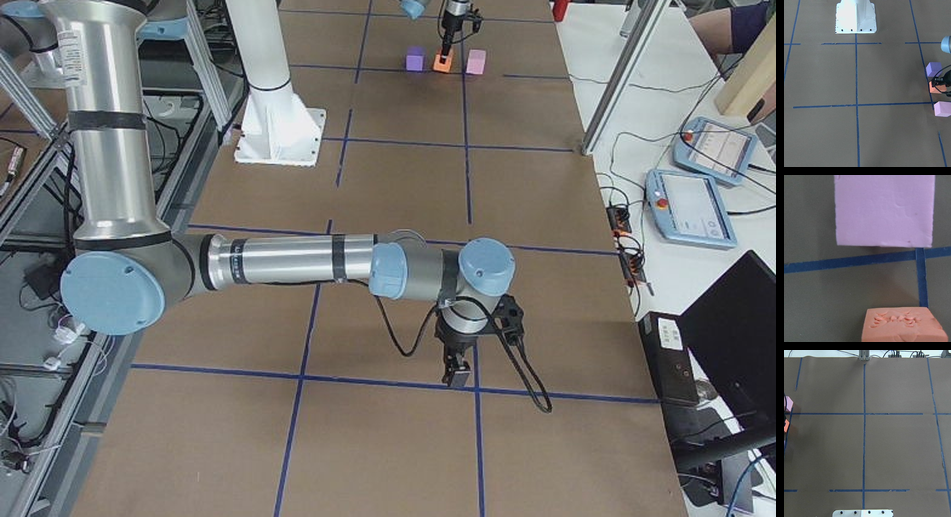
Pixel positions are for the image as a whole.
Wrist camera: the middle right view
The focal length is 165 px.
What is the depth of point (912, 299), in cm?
17.5
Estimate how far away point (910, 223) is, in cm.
10.5
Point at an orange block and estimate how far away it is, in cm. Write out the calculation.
Location: (902, 328)
Opposite edges: (863, 325), (941, 325)
Size in pixels = 941 − 863 = 78 px
Physical size ≈ 6.0 cm
Depth = focal length × physical size / size in pixels = 165 × 6.0 / 78 = 12.7 cm
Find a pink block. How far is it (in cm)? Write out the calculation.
Location: (884, 210)
Opposite edges: (835, 211), (933, 211)
Size in pixels = 933 − 835 = 98 px
Physical size ≈ 6.1 cm
Depth = focal length × physical size / size in pixels = 165 × 6.1 / 98 = 10.3 cm
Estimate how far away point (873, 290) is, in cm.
17.1
